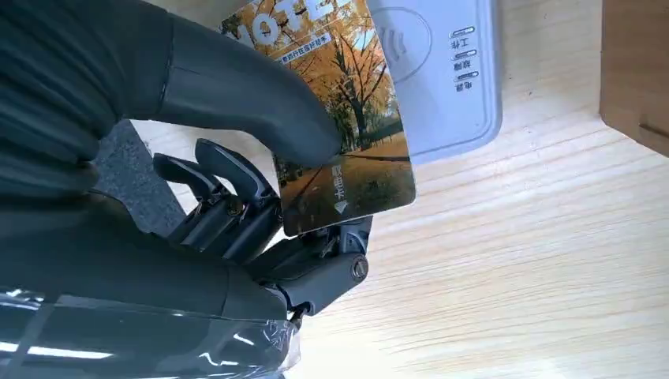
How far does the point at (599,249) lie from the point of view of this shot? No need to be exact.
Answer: about 0.21m
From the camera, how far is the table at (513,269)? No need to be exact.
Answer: about 0.23m
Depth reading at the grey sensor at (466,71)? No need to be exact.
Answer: about 0.14m
